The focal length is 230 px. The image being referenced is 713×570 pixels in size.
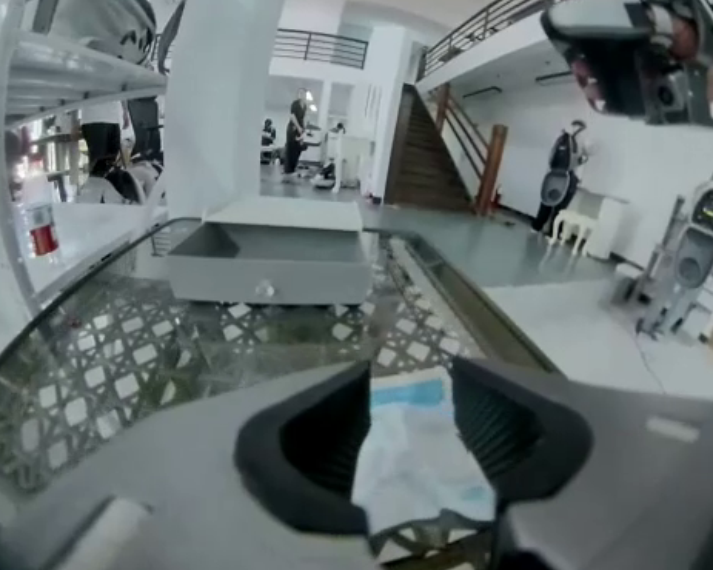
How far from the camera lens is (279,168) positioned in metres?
4.359

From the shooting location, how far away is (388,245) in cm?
52.6

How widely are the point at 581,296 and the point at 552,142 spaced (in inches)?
120.15

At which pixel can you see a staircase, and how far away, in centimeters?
(424, 159), 307.8 centimeters

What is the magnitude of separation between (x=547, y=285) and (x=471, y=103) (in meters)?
5.179

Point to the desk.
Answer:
(131, 352)

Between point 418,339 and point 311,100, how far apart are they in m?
6.635

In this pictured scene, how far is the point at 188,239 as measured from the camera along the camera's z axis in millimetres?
279

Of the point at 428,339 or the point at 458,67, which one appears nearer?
the point at 428,339

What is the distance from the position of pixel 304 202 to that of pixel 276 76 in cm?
617.8

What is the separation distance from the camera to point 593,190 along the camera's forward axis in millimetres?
1723

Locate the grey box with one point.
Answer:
[270,259]

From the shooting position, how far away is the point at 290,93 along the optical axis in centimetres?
489.7

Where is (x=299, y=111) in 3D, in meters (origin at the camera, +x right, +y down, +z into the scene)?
(-1.043, -2.757, 3.185)

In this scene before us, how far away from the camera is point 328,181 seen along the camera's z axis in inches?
115.07

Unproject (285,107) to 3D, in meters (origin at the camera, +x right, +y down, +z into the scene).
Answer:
(-2.081, -4.587, 5.108)

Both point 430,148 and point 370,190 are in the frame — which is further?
point 430,148

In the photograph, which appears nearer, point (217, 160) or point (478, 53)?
point (217, 160)

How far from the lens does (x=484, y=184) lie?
8.499 feet

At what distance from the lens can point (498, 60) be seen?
1.935 meters
